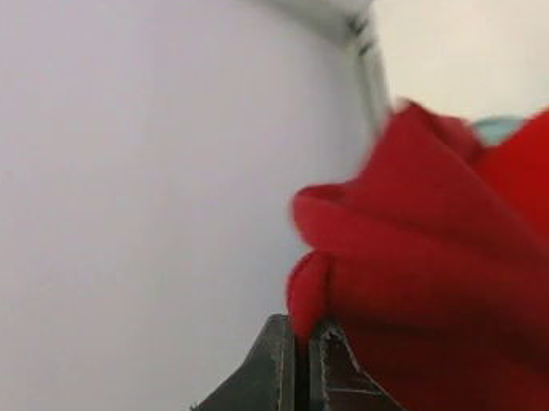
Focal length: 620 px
Between the spot at (x=40, y=66) and the spot at (x=132, y=58), the one that lies farther from the camera is the spot at (x=132, y=58).
In the comparison between the spot at (x=468, y=35) and the spot at (x=131, y=220), the closer to the camera is the spot at (x=131, y=220).
Looking through the camera, the spot at (x=354, y=110) is about 75.9 cm away.
The spot at (x=131, y=220) and the spot at (x=15, y=365) are 14.3 cm apart.
